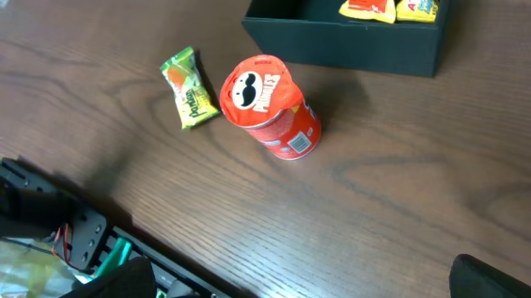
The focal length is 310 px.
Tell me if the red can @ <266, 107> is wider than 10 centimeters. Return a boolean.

false

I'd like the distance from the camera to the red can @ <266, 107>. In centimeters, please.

26 centimeters

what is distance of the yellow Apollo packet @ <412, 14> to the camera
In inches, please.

13 inches

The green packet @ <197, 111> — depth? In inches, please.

16 inches

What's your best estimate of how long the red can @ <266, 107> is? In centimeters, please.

11 centimeters

